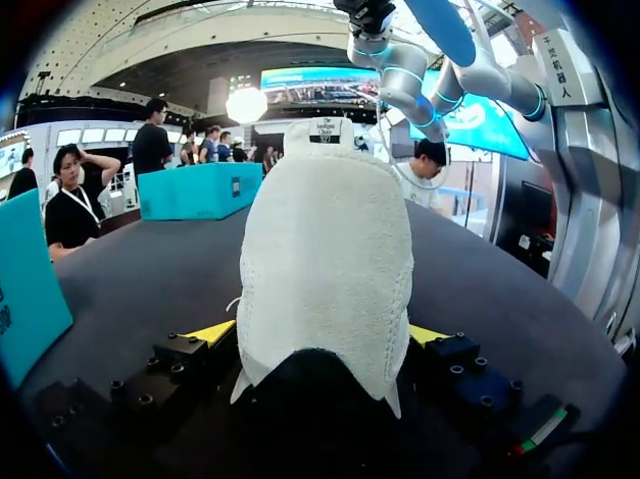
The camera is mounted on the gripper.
Question: What's the distance to the point at <492, 327> from the camera position in centimeters?
Answer: It's roughly 14.3 cm from the lens.

Question: checking depth order, the point at <198, 175> or the point at <417, 257> nearer the camera?
Answer: The nearer one is the point at <417, 257>.

Question: In this picture, how far from the camera is the point at <253, 86> in centimeters?
Answer: 503.2 cm, roughly.

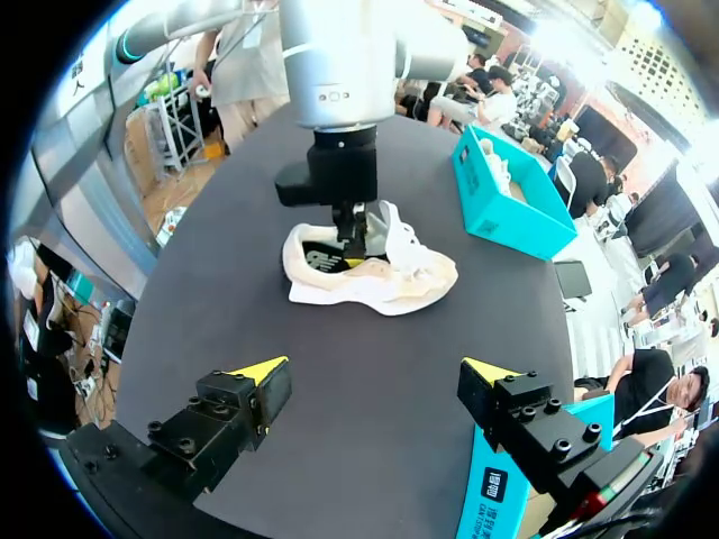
Question: What's the distance to the point at <328, 87> from the camera position in centimeters?
Answer: It's roughly 13.2 cm from the lens.

Question: checking depth order, the point at <430, 253> or the point at <202, 165> nearer the camera?
Answer: The nearer one is the point at <430, 253>.

Question: In this picture, how far from the camera is the point at <352, 120> in centimeters?
Answer: 15.6 cm, roughly.

